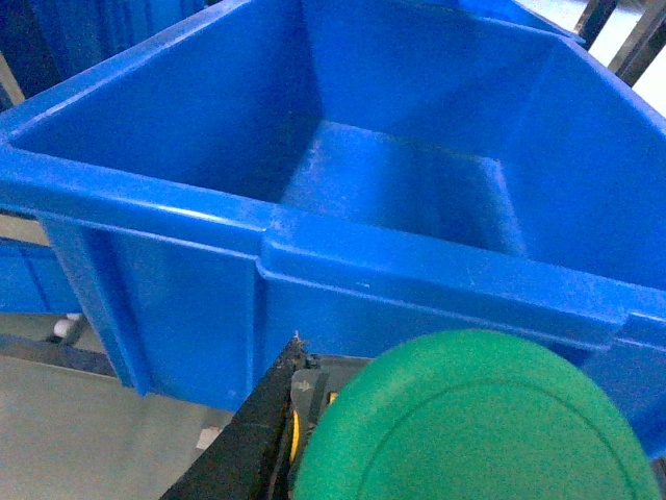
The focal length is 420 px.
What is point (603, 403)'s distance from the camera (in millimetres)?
67

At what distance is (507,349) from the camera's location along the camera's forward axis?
0.071 metres

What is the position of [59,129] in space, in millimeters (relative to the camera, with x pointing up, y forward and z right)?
(53, 172, -116)

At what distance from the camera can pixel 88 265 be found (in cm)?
16.9

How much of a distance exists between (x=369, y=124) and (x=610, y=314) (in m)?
0.506

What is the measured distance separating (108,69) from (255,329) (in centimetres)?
15.1

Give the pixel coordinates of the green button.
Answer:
(479,427)

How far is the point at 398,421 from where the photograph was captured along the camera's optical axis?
0.208ft

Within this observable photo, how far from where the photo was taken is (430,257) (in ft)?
0.462

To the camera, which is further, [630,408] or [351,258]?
[630,408]

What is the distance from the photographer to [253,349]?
0.192 metres

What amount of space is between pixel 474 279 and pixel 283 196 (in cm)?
34.4

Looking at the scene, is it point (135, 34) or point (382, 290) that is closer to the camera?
point (382, 290)

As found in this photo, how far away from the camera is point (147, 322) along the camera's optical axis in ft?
0.661

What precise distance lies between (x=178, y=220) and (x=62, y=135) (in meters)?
0.080

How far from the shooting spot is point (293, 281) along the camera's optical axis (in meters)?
0.140

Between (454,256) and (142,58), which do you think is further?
(142,58)

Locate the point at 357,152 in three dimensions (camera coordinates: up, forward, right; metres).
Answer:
(0.138, 0.550, 0.024)
